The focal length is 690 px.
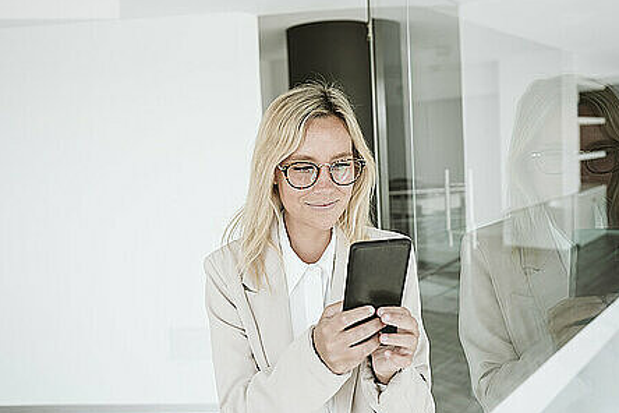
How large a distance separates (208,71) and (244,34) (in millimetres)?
261

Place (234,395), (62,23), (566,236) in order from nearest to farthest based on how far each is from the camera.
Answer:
(566,236) → (234,395) → (62,23)

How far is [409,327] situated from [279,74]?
12.6 feet

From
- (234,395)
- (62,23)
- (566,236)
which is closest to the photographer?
(566,236)

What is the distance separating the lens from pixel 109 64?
3430mm

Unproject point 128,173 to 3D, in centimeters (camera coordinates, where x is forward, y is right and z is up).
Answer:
(342, -89, 16)

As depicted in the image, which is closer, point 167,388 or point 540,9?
point 540,9

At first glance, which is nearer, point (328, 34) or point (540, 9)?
point (540, 9)

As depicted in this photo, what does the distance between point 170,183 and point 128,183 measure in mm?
205

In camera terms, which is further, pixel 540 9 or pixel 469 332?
pixel 469 332

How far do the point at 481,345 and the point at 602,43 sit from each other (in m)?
0.65

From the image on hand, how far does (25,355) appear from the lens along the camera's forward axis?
354cm

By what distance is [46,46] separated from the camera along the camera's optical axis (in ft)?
11.3

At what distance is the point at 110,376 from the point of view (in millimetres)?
3506

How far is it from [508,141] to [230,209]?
2.51 metres

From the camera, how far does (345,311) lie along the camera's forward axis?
1.02 metres

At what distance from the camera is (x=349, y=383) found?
1.18m

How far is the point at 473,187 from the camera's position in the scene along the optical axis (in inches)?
50.5

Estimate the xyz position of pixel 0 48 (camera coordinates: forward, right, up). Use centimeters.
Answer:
(346, -153, 79)

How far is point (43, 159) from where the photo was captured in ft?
11.3

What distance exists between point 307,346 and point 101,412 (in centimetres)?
278

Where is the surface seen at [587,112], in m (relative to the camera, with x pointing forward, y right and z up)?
(0.75, 0.31, 0.10)

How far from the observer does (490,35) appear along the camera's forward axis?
3.64 ft
